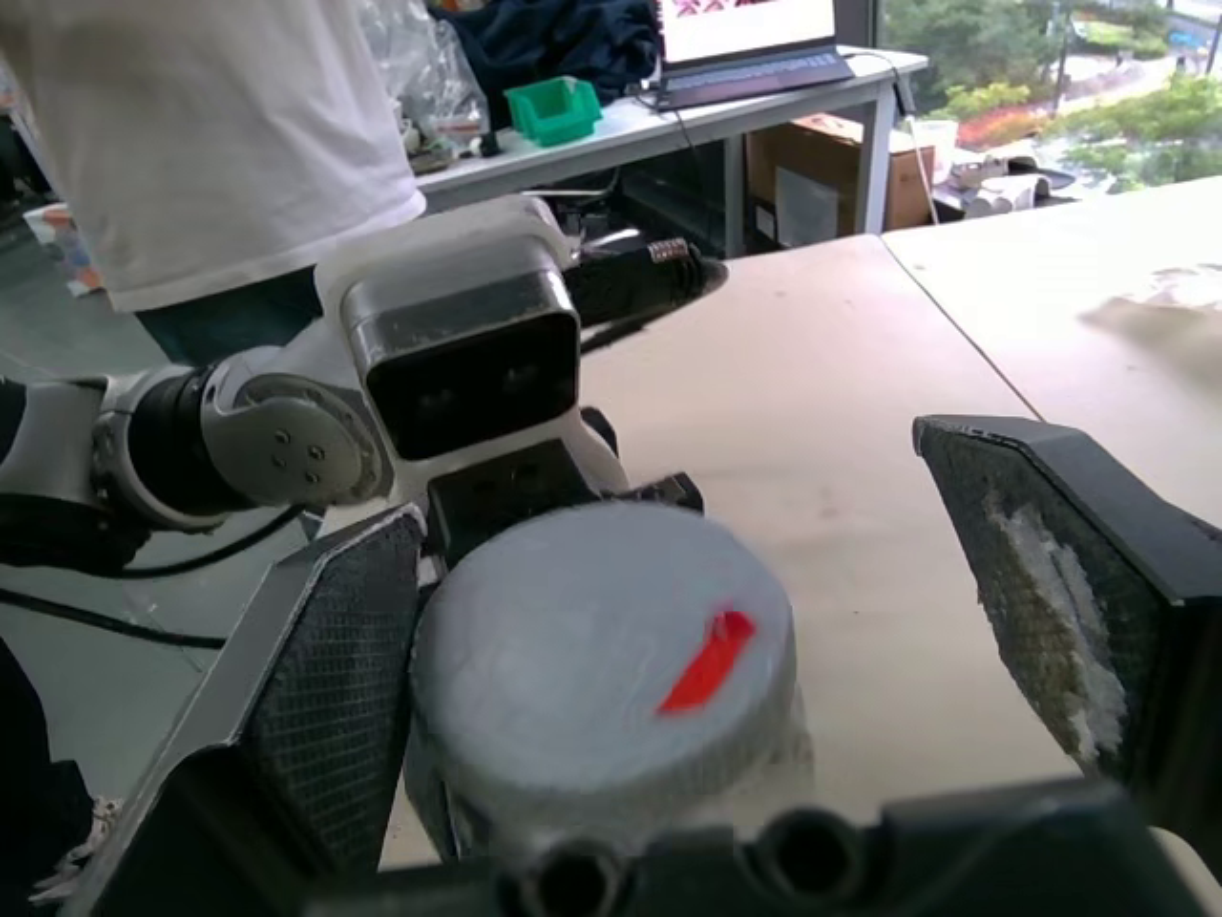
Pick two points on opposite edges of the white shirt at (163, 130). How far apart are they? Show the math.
Real size ~ 37.8 cm
Edges: (50, 170), (370, 58)
Apparent size = sqrt((370 - 50)**2 + (170 - 58)**2) = 339 px
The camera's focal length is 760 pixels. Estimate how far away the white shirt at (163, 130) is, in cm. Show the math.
Distance from the camera = focal length * real size / apparent size = 760 * 37.8 / 339 = 84.7 cm
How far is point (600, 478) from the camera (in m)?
0.18
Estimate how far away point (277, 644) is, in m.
0.07
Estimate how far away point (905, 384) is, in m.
0.45
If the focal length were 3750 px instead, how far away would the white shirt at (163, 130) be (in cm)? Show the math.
Distance from the camera = focal length * real size / apparent size = 3750 * 37.8 / 339 = 418.1 cm
